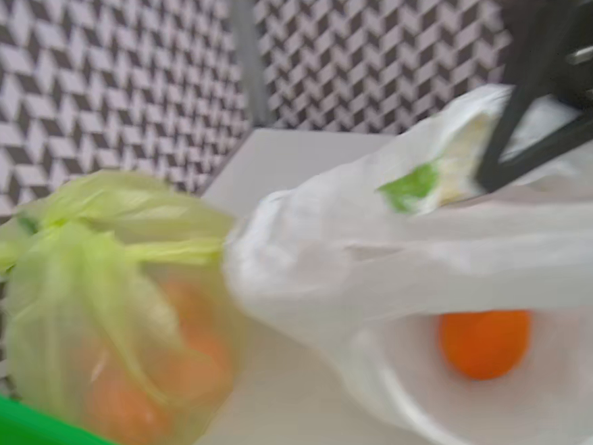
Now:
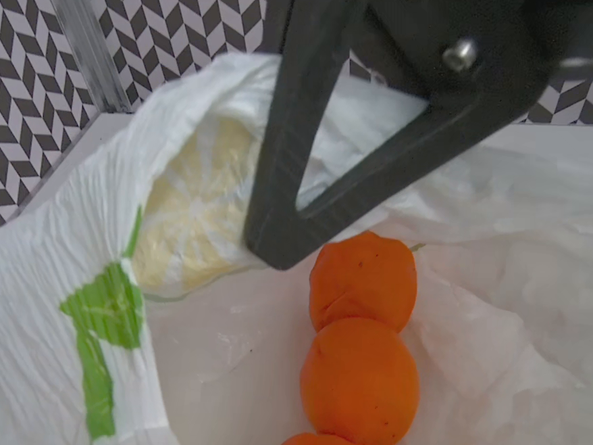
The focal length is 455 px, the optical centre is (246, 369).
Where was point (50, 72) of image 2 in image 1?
[224, 94]
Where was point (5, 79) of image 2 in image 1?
[196, 100]
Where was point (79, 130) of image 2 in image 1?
[237, 140]
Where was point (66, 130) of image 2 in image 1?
[227, 140]
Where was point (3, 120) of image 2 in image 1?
[191, 130]
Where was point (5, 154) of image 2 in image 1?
[188, 156]
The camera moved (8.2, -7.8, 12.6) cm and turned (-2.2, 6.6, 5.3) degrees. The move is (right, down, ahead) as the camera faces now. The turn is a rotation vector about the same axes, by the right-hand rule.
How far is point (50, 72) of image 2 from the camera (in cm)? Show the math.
In image 1: (224, 94)
Lens distortion: small, but non-square pixels can throw off triangulation
Estimated depth: about 53.3 cm
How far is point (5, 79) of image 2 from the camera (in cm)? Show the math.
In image 1: (196, 100)
Lens distortion: small, but non-square pixels can throw off triangulation
Estimated depth: about 48.3 cm
